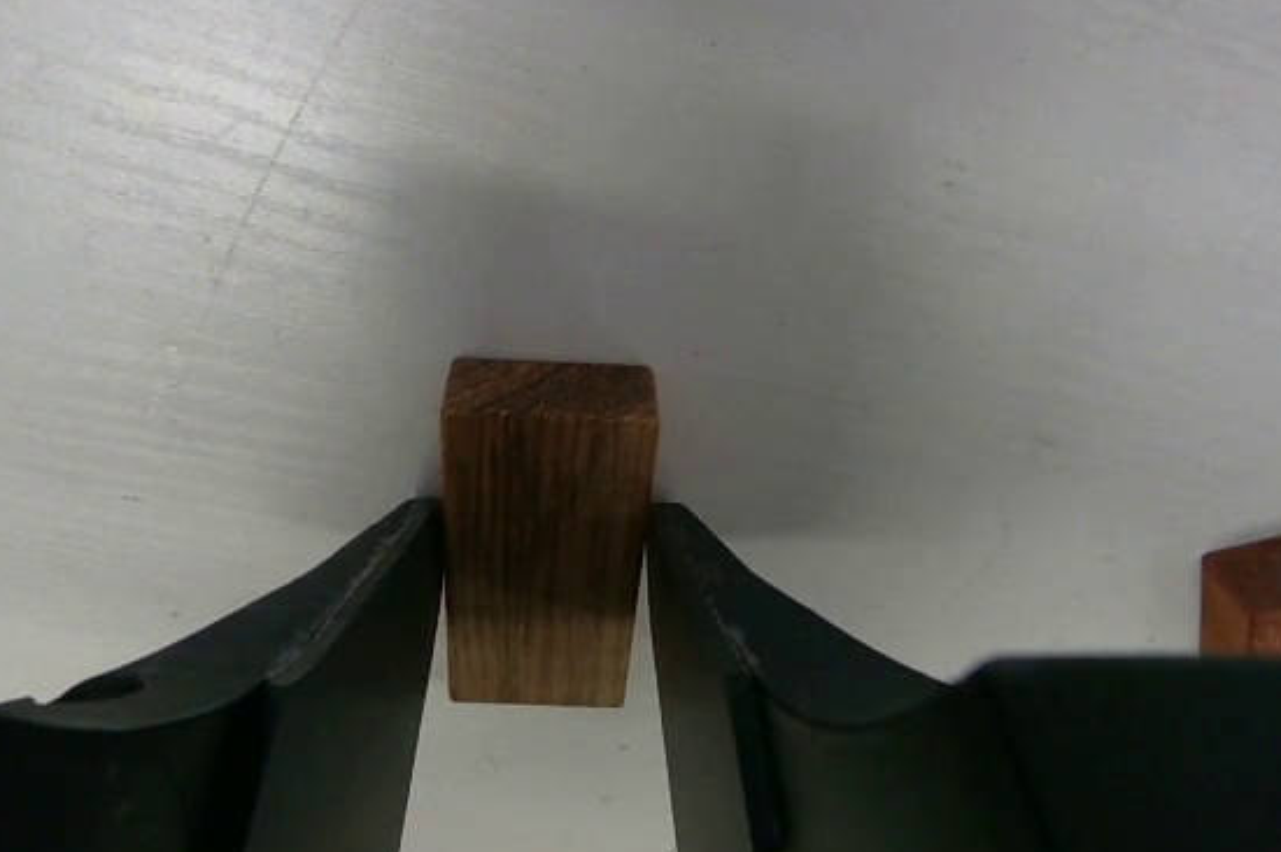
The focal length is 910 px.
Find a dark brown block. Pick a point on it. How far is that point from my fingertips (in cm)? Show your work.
Where the fingertips would meet: at (544, 519), depth ≈ 14.9 cm
Dark brown block: at (548, 441), depth ≈ 12.4 cm
Forward = object depth - fingertip depth = 12.4 - 14.9 = -2.5 cm
Right of the fingertips ≈ 0.2 cm
Down from the fingertips ≈ -1.3 cm
Distance = sqrt(forward^2 + right^2 + down^2) = sqrt((-2.5)^2 + 0.2^2 + (-1.3)^2) = 2.8 cm
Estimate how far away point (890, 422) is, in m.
0.14
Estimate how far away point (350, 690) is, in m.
0.09
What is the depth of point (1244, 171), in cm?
11.7
